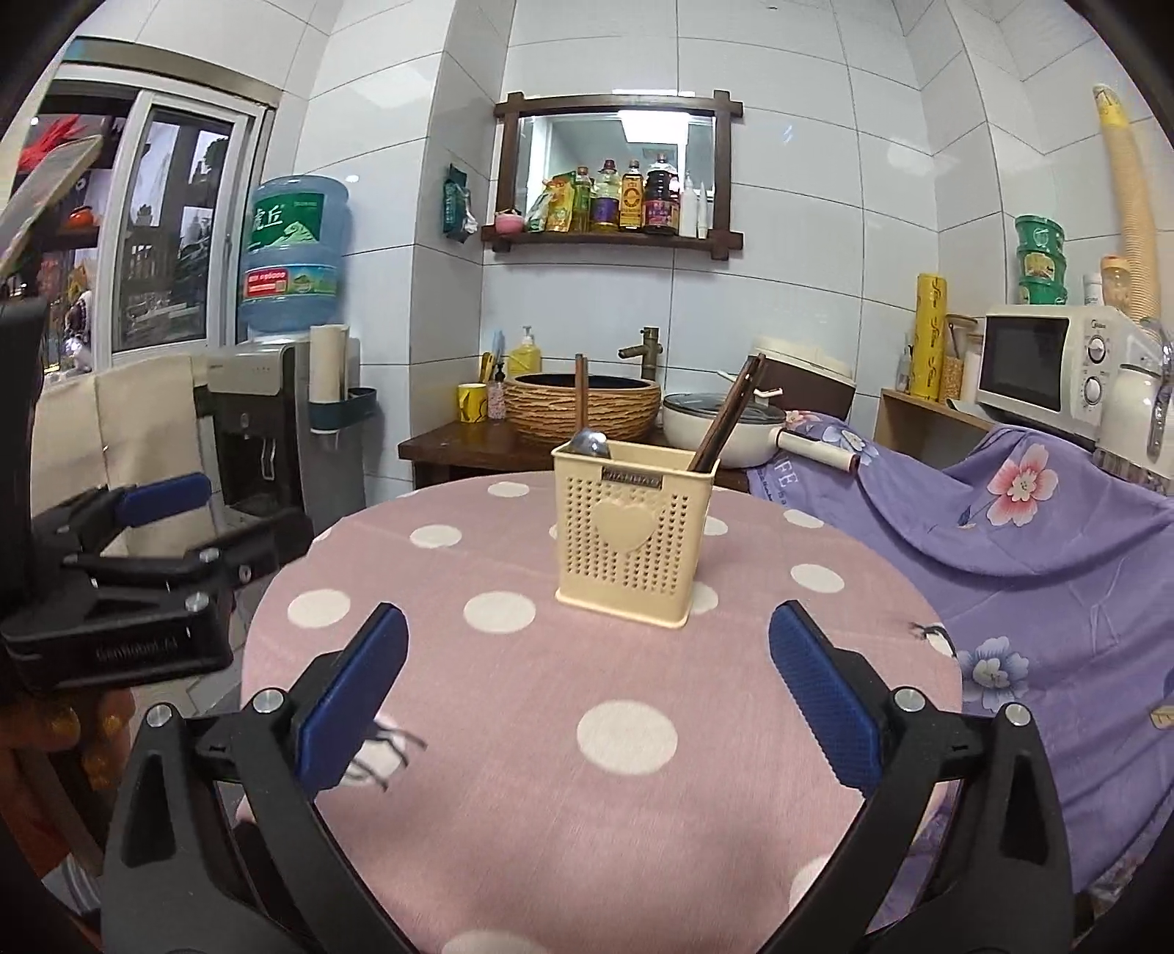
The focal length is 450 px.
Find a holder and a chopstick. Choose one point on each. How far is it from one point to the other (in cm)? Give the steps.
Holder: pixel (629, 511), depth ≈ 38.9 cm
Chopstick: pixel (752, 372), depth ≈ 39.6 cm
Gap across the image ≈ 17.4 cm
Depth gap = 39.6 − 38.9 = 0.7 cm
Straight-line distance = √(gap across the image² + depth gap²) = √(17.4² + 0.7²) = 17.4 cm
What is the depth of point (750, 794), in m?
0.22
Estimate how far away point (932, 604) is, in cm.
56.2
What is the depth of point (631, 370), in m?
1.33
